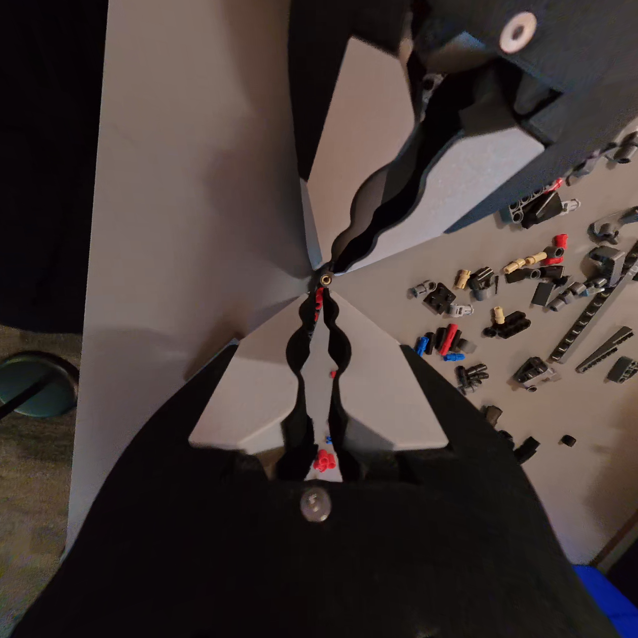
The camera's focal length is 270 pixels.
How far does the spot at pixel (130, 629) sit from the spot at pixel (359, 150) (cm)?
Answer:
My estimate is 11.4 centimeters.
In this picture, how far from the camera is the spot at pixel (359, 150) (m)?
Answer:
I'd say 0.085 meters.
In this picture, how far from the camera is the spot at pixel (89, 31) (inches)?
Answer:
It's 5.1 inches away.
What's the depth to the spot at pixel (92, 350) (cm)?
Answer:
Looks like 15.6 centimeters.
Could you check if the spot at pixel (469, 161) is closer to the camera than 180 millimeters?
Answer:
Yep.
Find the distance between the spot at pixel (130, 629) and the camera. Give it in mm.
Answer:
Roughly 37 millimeters.
